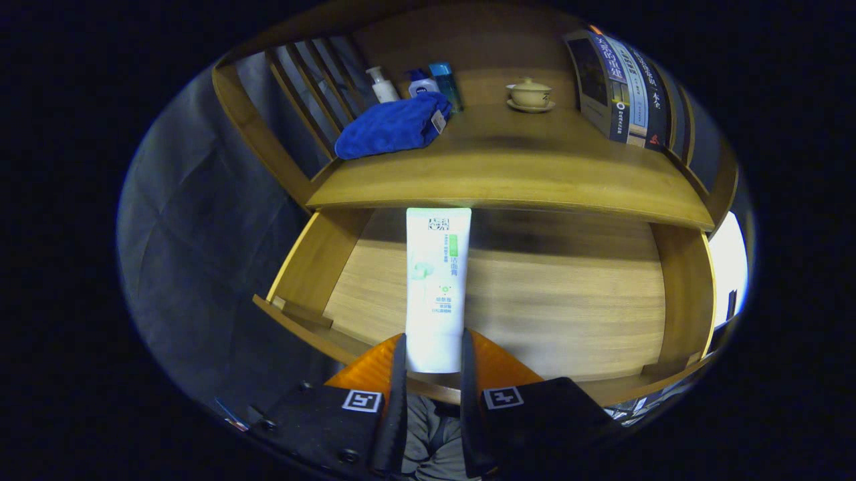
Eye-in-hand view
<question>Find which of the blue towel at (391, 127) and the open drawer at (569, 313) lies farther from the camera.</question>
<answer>The blue towel.</answer>
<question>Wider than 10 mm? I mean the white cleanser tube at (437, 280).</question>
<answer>Yes.</answer>
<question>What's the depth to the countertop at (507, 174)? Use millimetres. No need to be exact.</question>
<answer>~212 mm.</answer>
